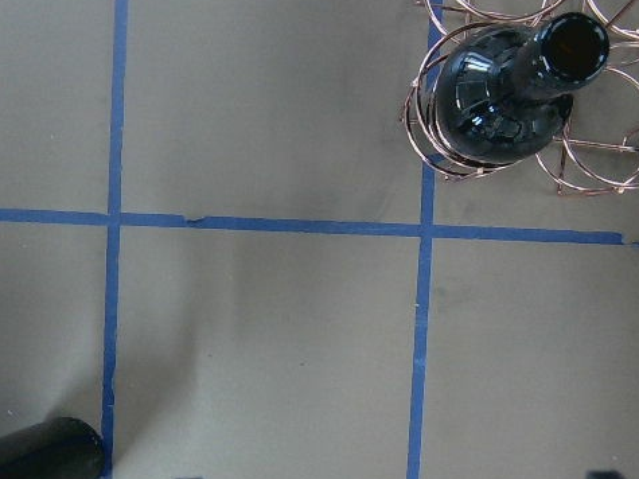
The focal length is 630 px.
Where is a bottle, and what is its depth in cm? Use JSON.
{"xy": [505, 85], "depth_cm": 29.1}
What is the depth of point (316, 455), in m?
0.497
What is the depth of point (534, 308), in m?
0.491
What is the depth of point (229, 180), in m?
0.486
